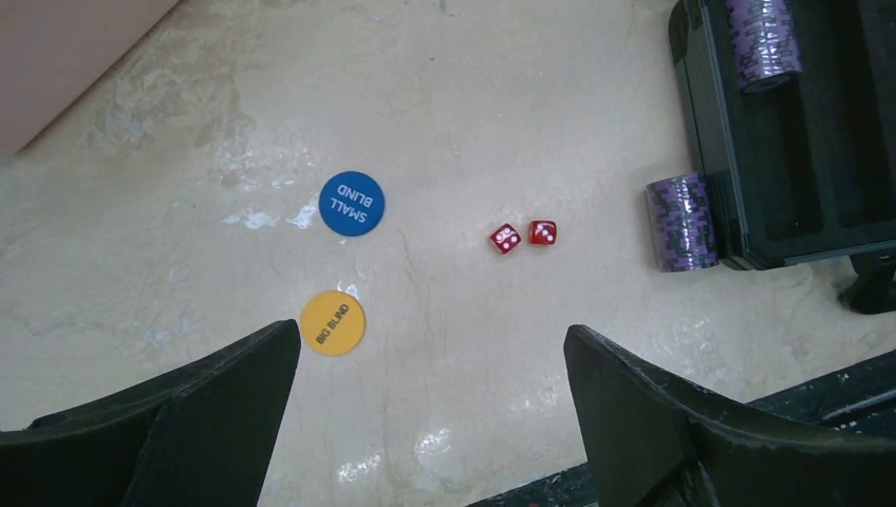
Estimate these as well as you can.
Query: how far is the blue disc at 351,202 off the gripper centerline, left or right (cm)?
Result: left: 7.0
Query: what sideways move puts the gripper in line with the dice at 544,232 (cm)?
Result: right: 7.4
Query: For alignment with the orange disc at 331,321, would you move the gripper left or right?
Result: left
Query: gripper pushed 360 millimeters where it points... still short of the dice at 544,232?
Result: No.
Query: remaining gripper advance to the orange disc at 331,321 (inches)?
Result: 4.3
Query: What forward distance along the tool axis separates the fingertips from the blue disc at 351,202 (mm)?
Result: 177
